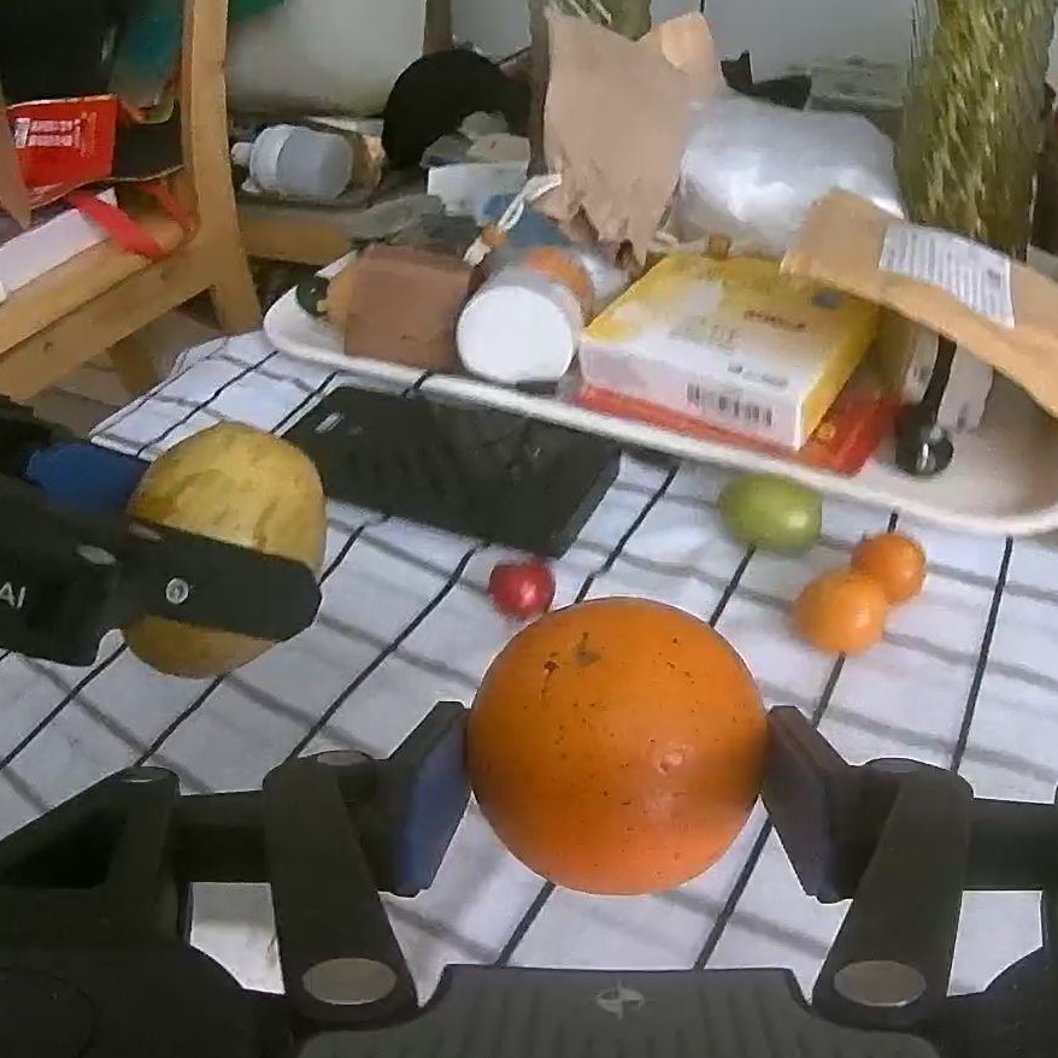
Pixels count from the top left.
Can you estimate how long the green fruit located at x=773, y=512 is? Give it in centimetres. No need to be exact. Don't use digits.
=> four centimetres
Is it the red cherry tomato located at x=524, y=583 or the white plate located at x=1021, y=475 that's farther from the camera?
=> the white plate
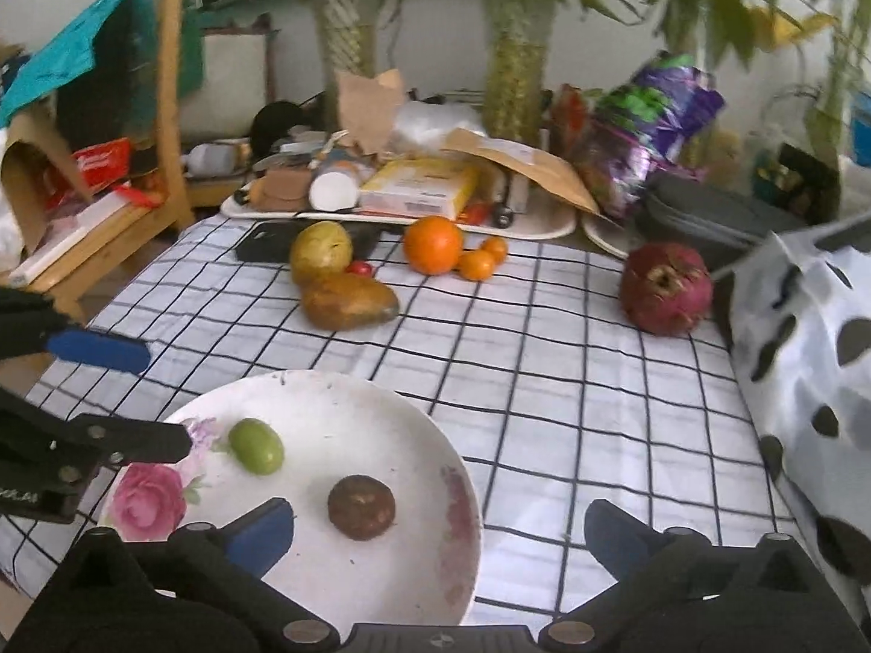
Is it the white flowered plate located at x=337, y=424 or the small dark brown fruit located at x=360, y=503 that's farther from the camera?
=> the white flowered plate
